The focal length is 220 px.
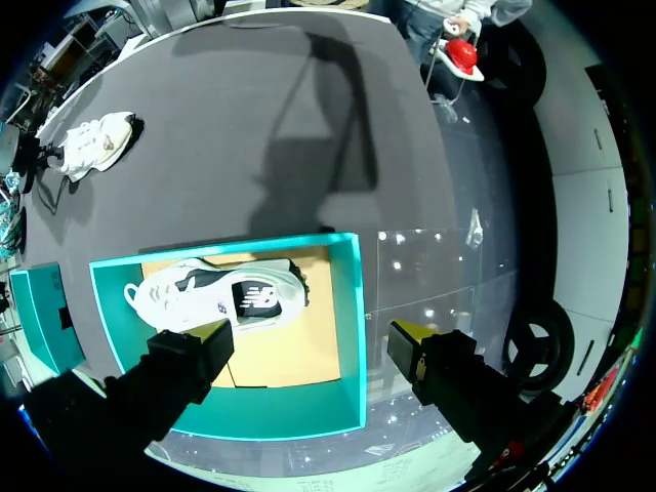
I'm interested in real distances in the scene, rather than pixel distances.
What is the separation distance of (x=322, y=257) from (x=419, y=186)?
235 mm

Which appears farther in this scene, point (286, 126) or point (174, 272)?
point (286, 126)

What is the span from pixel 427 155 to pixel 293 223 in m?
0.307

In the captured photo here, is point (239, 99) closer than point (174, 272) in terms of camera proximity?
No

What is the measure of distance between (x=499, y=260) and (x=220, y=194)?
1.906 meters

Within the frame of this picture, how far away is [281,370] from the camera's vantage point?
35.1 centimetres

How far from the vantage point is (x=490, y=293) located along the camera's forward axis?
1.305 meters

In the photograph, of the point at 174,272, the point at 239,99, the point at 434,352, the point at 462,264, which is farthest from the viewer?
the point at 462,264

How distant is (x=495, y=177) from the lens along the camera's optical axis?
128.3cm

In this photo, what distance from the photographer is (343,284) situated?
27.9 cm

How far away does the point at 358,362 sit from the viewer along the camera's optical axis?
242 mm

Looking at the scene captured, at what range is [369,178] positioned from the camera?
0.365 m

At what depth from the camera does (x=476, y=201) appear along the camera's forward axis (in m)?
1.253

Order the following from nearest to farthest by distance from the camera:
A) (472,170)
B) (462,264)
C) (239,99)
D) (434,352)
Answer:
(434,352) < (239,99) < (462,264) < (472,170)

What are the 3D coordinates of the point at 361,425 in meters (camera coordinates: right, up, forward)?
(0.062, -0.276, 0.241)

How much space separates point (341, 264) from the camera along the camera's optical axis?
28.2 cm

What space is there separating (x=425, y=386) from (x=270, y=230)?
316 mm

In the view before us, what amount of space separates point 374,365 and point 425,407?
26.9 centimetres

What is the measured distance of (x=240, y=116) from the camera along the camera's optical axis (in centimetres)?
32.4

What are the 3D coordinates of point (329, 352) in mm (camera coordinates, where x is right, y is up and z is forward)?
(16, -196, 365)

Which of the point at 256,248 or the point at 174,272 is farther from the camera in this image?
the point at 174,272

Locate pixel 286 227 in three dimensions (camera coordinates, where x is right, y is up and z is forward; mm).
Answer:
(-55, 29, 348)

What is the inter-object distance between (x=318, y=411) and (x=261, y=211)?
34.8 centimetres
